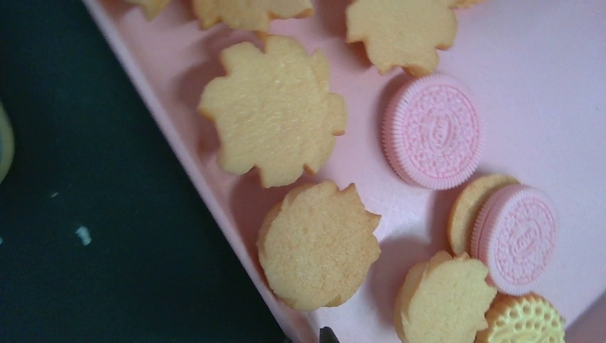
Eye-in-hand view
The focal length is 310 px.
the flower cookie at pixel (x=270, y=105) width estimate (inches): 1.4
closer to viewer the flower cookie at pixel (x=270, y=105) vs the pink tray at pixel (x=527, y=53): flower cookie
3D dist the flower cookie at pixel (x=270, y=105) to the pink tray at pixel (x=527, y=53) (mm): 120
